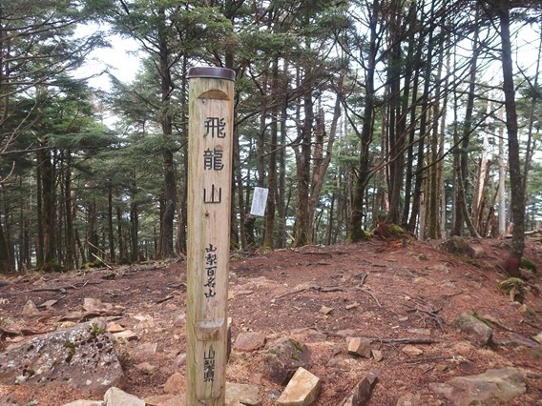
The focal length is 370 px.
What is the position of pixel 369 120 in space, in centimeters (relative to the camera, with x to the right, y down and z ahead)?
(263, -219, 981)

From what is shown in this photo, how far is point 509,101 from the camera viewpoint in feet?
24.1

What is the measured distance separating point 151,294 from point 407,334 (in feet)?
14.2

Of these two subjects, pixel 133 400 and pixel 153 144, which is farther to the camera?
pixel 153 144

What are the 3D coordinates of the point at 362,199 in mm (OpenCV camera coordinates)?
(2579, -96, 10442)

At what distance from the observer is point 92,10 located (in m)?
8.28

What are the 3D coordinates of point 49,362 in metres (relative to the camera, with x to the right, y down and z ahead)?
(-1.99, 1.44, 3.35)

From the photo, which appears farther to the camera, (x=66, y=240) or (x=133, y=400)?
(x=66, y=240)

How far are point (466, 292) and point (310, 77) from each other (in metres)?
6.55

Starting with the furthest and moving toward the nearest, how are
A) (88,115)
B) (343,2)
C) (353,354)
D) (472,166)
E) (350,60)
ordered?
(472,166) → (88,115) → (350,60) → (343,2) → (353,354)

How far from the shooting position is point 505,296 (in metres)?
6.52

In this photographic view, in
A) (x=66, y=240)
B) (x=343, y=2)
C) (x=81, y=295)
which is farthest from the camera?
(x=66, y=240)

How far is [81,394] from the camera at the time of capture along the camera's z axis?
3.10 meters

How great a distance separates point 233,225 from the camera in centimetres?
1369

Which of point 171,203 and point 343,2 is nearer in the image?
point 343,2

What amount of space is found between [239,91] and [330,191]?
1646 centimetres

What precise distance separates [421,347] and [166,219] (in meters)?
8.72

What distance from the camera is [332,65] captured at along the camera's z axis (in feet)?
32.9

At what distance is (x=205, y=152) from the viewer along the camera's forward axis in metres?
2.33

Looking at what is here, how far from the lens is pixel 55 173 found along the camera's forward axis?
17.8 m

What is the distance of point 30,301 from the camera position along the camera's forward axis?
18.3 ft

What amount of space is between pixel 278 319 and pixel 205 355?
2.45 metres

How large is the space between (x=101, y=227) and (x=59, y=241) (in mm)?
6592
